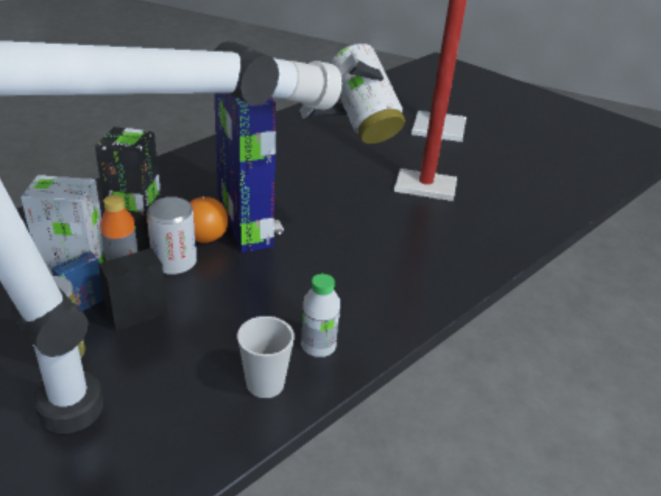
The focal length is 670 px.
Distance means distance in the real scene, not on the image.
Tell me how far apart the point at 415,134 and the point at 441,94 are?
0.313 metres

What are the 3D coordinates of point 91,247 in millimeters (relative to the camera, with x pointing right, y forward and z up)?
(-371, 1001, 1)

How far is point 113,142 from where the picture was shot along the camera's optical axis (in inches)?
39.53

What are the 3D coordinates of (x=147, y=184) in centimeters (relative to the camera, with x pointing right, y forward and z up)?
(-29.5, 104.7, 10.2)

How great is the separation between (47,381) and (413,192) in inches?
31.08

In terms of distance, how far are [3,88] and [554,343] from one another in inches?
76.80

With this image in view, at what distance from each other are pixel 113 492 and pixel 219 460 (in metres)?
0.129

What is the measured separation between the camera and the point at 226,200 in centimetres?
120.6

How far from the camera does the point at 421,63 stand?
189.8 cm

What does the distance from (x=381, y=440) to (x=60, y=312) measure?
1.281 metres

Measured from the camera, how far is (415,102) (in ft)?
5.528

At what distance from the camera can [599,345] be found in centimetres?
220.6

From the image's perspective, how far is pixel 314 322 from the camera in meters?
0.926

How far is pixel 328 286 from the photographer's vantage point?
904 mm

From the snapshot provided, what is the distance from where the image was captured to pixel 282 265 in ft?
3.690

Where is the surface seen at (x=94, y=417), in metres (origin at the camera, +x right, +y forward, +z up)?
(-0.302, 0.831, -0.217)

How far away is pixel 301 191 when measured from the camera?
131.9 centimetres
